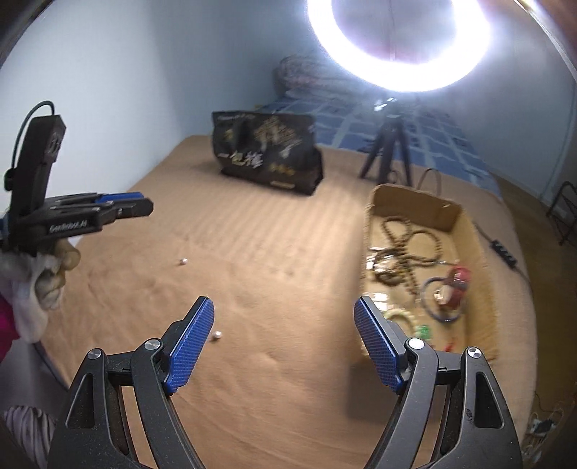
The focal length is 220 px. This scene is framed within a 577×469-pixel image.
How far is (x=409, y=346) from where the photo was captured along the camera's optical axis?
0.07 metres

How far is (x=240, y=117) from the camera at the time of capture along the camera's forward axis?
376 mm

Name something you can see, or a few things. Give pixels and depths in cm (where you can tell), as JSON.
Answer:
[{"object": "open cardboard box", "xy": [418, 205], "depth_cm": 31.2}, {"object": "power strip", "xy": [503, 253]}, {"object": "blue bangle", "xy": [443, 299]}]

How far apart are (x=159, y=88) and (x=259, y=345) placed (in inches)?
27.55

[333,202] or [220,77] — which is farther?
[220,77]

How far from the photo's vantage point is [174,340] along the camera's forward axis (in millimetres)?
74

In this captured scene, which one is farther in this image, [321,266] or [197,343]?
[321,266]

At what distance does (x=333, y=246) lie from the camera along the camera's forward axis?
321mm

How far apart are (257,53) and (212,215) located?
0.90m

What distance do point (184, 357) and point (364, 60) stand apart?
37.9 centimetres

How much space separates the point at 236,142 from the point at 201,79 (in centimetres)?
43.7

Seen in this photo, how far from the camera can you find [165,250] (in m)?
0.34

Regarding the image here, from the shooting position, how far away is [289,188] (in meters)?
0.41

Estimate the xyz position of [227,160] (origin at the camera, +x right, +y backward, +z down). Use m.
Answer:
(-0.122, -0.447, -0.171)

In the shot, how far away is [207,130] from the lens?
715mm

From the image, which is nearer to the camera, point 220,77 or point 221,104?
point 220,77

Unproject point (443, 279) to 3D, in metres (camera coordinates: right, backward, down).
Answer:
(0.227, -0.254, 0.056)

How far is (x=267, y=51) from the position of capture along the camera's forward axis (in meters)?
0.81
